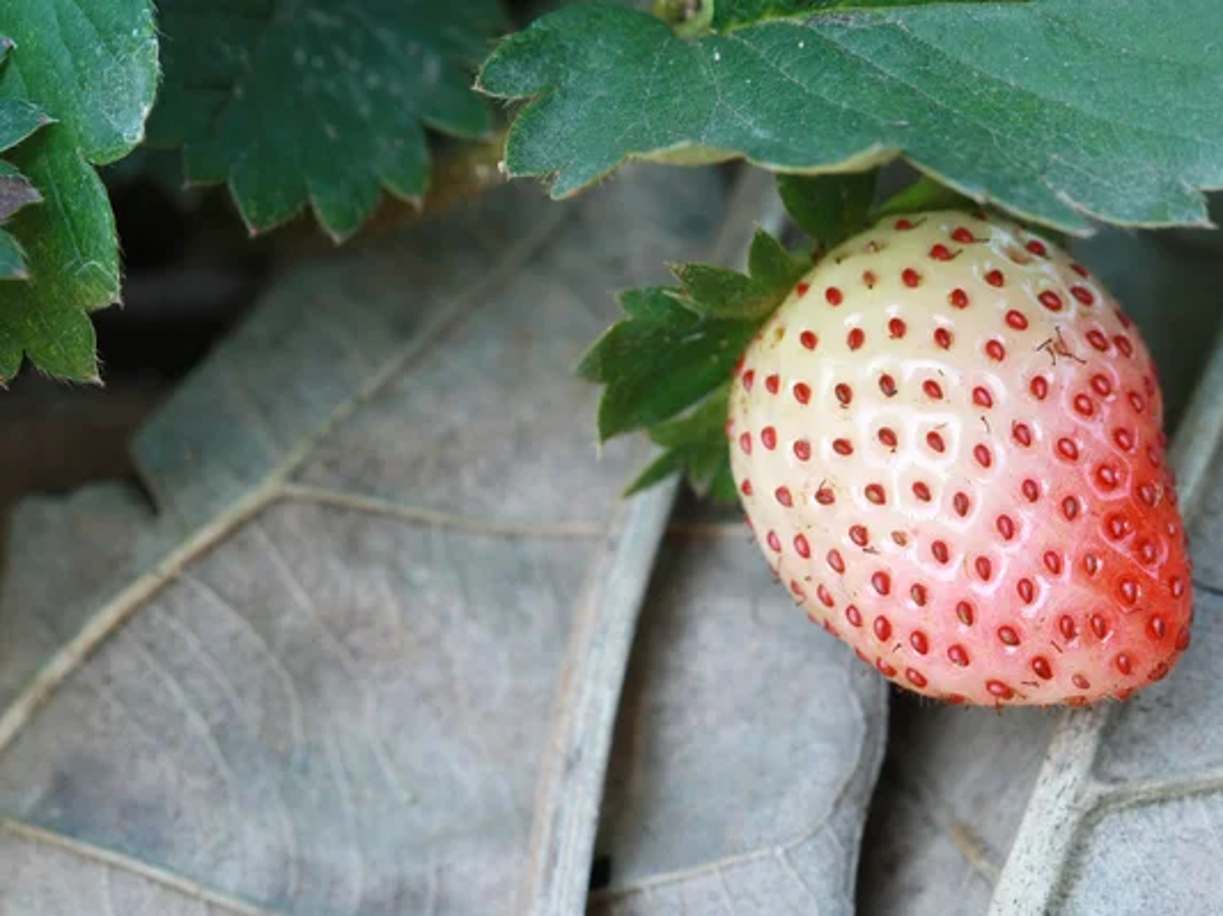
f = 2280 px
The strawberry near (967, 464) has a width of 3cm.
